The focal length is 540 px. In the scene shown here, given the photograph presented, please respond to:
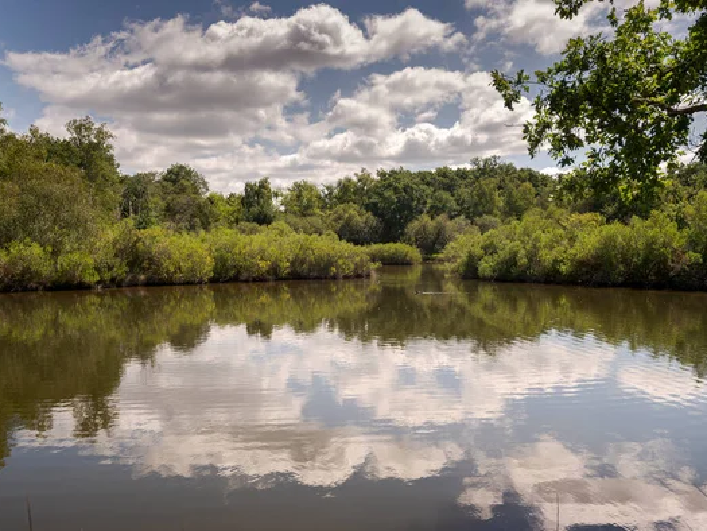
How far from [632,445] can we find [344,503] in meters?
4.62

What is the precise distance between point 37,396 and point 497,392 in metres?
9.08

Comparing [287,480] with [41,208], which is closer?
[287,480]

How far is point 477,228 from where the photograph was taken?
68.4 m

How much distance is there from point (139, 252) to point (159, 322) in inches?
657

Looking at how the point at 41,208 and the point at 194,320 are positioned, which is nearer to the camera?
the point at 194,320

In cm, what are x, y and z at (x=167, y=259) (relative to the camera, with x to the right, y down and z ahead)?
(-1237, -40, 3608)

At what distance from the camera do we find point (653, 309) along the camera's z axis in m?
23.4

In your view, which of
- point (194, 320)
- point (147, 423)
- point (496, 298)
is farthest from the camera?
point (496, 298)

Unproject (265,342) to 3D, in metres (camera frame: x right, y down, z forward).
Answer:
(-2.68, 2.38, 16.58)

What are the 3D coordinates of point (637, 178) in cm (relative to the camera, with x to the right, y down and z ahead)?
(430, -131, 809)

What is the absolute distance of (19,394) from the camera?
10711 mm

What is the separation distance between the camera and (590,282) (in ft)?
116

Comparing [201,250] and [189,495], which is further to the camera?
[201,250]

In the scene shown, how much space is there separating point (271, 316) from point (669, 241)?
2349 cm

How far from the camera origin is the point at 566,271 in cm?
3537

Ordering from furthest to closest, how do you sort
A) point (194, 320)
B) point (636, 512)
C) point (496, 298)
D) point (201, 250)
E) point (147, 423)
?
point (201, 250)
point (496, 298)
point (194, 320)
point (147, 423)
point (636, 512)

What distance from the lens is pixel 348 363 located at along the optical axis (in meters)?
13.6

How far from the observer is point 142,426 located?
8886 mm

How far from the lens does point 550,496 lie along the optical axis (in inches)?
251

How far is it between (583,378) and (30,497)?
416 inches

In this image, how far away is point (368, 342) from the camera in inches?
645

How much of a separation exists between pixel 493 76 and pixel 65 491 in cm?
874
